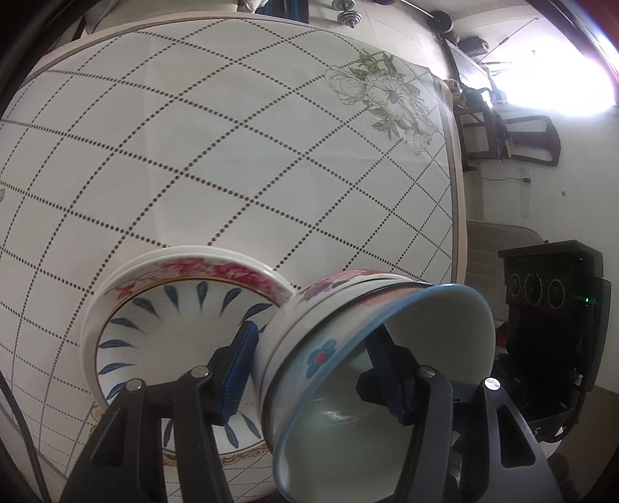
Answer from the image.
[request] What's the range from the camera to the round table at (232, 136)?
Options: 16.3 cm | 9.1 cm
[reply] 16.3 cm
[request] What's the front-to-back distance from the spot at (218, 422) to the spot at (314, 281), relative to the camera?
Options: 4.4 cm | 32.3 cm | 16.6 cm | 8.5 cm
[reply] 16.6 cm
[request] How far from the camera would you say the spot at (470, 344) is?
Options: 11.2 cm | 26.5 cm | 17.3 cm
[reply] 11.2 cm
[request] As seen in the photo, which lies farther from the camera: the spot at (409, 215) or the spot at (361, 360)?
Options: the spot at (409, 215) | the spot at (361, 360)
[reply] the spot at (409, 215)
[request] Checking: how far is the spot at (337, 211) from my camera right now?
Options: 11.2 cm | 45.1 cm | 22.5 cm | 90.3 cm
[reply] 22.5 cm
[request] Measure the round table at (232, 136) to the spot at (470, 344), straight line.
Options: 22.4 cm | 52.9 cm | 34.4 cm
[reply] 22.4 cm
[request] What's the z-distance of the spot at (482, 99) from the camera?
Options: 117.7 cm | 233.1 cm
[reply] 117.7 cm
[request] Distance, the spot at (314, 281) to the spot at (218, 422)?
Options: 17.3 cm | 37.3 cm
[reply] 17.3 cm
